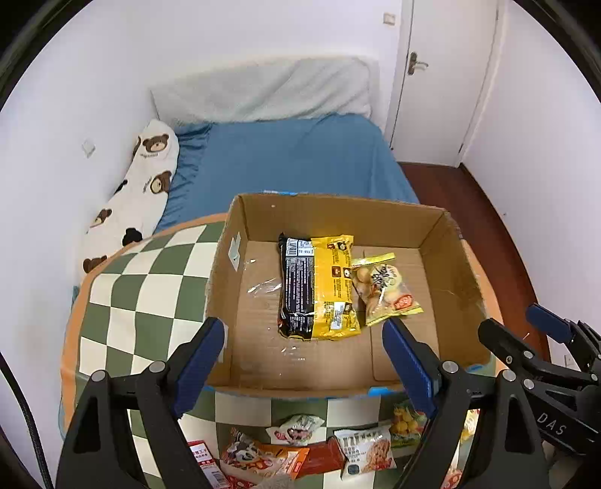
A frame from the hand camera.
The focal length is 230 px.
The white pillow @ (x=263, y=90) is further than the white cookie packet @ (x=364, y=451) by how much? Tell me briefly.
Looks like 99.2 cm.

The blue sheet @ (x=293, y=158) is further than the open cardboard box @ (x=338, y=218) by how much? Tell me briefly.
Looks like 74.5 cm.

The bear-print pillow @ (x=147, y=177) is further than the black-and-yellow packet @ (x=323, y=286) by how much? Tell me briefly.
Looks like 74.9 cm.

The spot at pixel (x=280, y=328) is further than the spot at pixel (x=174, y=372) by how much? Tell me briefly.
Looks like 23.8 cm.

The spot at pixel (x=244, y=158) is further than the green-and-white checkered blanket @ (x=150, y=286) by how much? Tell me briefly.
Looks like 83.6 cm.

